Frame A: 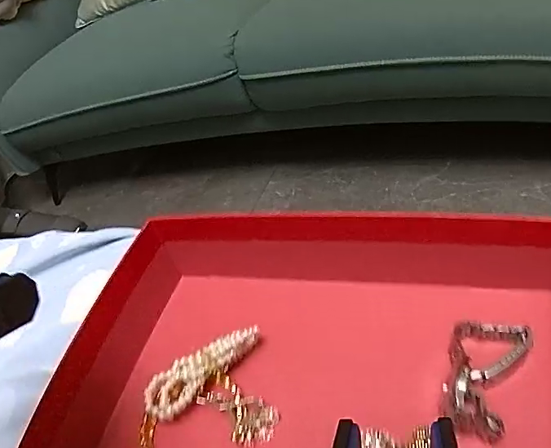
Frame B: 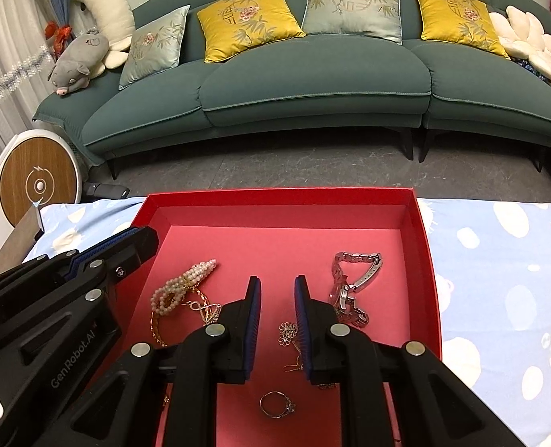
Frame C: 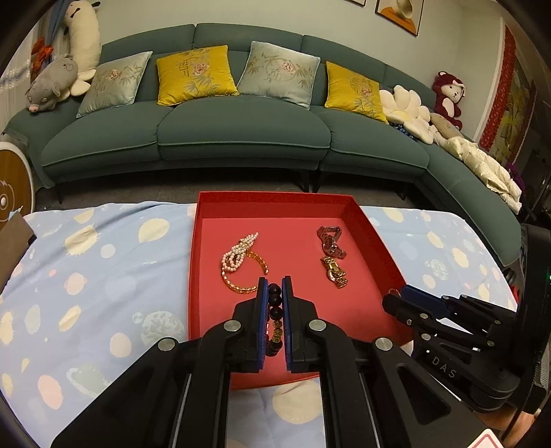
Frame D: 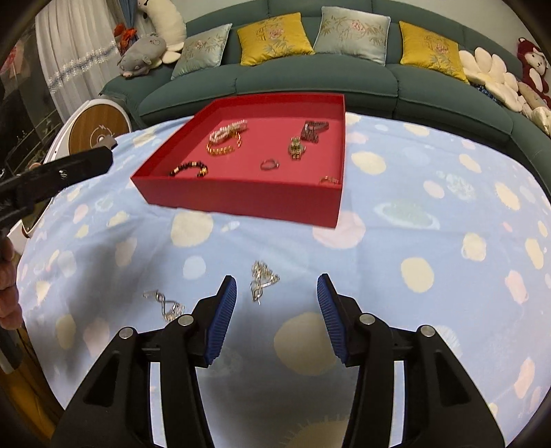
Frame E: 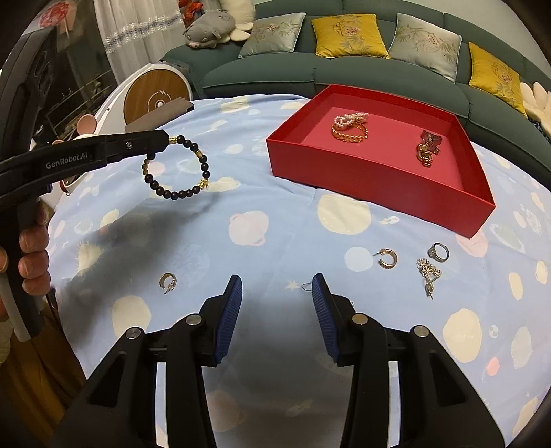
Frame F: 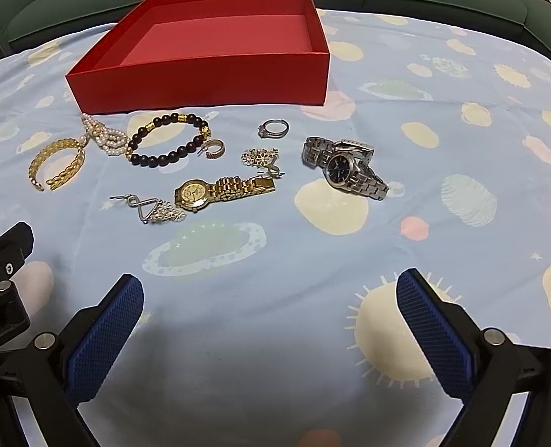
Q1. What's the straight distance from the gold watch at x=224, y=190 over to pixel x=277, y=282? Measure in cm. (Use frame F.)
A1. About 7.1 centimetres.

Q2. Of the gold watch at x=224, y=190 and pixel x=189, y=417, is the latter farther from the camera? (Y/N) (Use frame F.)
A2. N.

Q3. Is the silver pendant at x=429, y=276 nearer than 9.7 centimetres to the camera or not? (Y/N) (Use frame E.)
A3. N.

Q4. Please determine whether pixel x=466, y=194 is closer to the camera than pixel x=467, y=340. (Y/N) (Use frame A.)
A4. N.

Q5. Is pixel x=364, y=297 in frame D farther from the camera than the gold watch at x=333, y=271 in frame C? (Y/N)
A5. N.

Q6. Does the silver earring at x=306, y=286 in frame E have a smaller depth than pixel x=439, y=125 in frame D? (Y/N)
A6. Y.

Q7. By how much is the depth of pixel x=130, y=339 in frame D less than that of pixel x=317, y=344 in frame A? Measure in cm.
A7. 19.0 centimetres.

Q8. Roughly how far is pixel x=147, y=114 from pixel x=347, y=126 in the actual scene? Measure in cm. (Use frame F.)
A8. About 17.5 centimetres.

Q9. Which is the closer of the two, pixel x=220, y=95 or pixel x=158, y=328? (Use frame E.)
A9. Pixel x=158, y=328.

